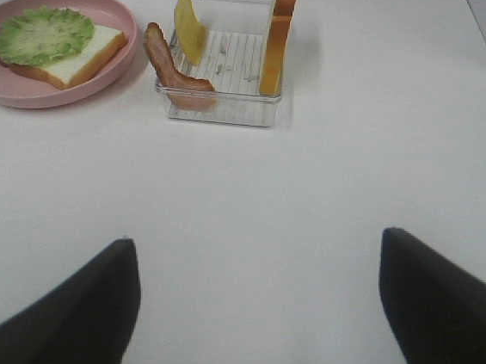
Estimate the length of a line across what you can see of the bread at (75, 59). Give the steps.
Actual size ≈ 11.5 cm
Edges: (34, 79), (125, 37)
Apparent size = √((125 − 34)² + (79 − 37)²) = 100 px
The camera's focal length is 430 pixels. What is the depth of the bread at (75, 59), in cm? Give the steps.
Depth = focal length × actual size ÷ apparent size = 430 × 11.5 ÷ 100 = 49.5 cm
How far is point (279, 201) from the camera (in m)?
0.408
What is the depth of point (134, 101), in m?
0.487
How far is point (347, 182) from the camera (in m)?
0.427
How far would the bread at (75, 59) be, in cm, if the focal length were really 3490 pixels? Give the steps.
Depth = focal length × actual size ÷ apparent size = 3490 × 11.5 ÷ 100 = 401.4 cm
